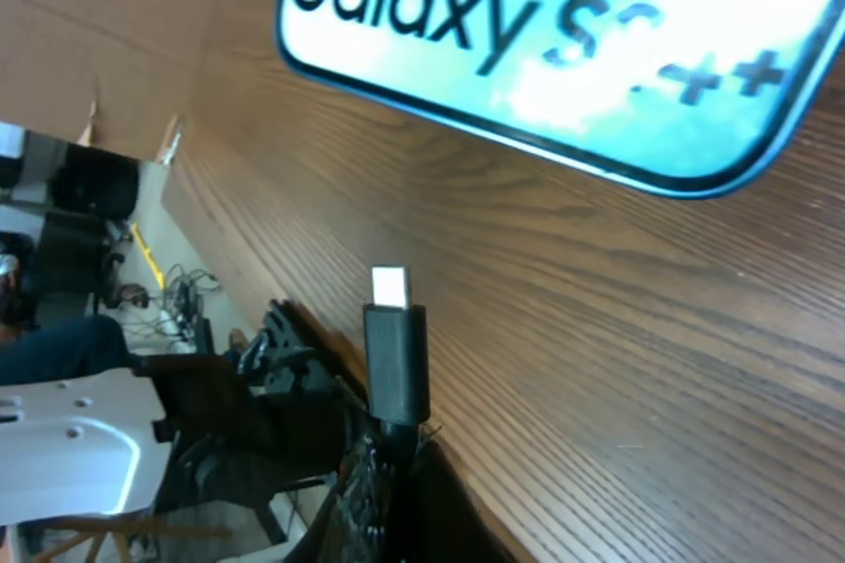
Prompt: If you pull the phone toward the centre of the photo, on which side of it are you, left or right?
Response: left

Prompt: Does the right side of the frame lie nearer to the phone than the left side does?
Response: yes

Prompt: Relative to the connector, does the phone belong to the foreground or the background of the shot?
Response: the foreground

